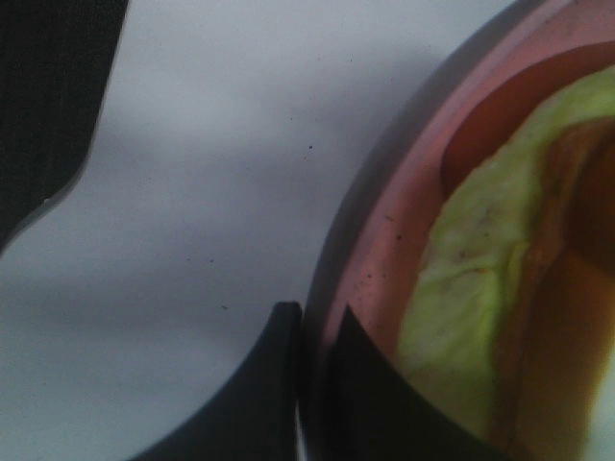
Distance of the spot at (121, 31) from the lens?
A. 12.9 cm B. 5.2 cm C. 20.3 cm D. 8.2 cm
C
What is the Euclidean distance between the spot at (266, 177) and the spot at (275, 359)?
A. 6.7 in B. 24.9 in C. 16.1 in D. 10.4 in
A
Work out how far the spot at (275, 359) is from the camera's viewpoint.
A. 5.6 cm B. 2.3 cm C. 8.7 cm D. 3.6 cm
C
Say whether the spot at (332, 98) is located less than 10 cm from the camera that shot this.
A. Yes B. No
B
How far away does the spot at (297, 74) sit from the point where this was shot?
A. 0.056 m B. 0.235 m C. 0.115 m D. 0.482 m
B
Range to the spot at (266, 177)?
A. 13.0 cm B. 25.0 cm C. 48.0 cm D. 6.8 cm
B
